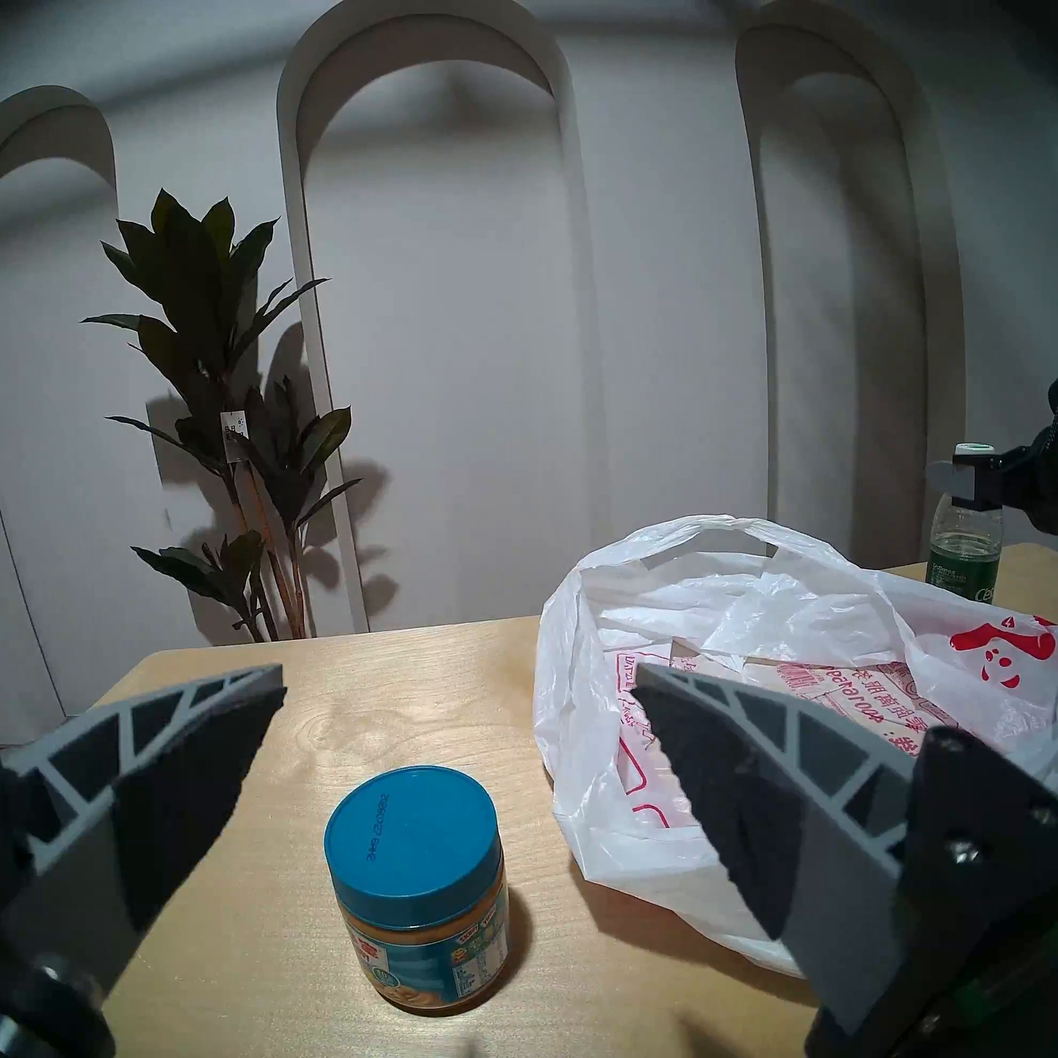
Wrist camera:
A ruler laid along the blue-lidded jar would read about eleven centimetres.
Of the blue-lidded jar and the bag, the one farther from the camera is the bag.
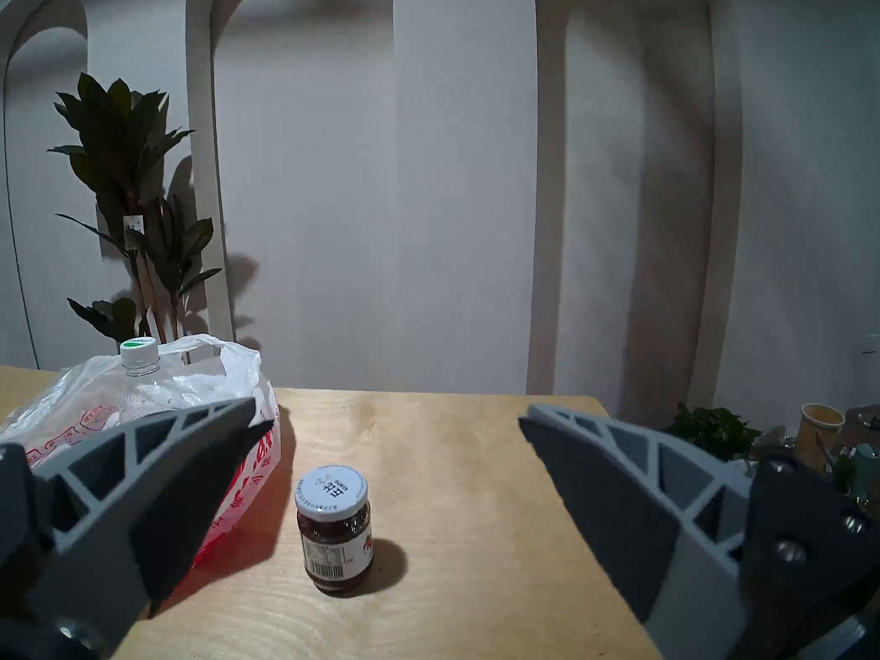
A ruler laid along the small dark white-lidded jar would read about ten centimetres.
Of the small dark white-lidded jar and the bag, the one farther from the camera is the bag.
